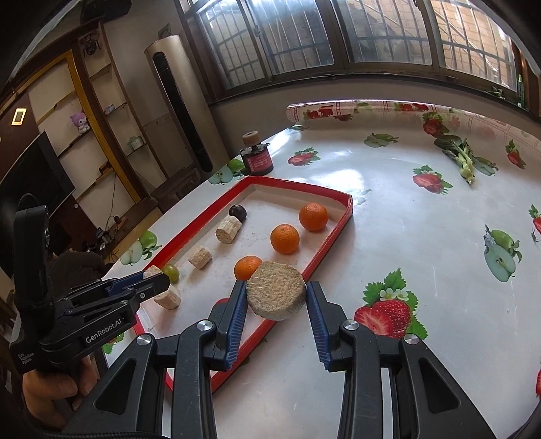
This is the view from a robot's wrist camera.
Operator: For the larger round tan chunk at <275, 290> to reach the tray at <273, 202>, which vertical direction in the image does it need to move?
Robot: up
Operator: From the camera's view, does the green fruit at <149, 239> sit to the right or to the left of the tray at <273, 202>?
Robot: left
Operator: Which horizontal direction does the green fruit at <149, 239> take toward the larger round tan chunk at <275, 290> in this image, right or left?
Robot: right
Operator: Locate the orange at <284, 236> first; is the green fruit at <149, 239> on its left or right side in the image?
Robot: left
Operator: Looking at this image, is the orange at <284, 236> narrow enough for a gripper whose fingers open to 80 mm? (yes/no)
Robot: yes
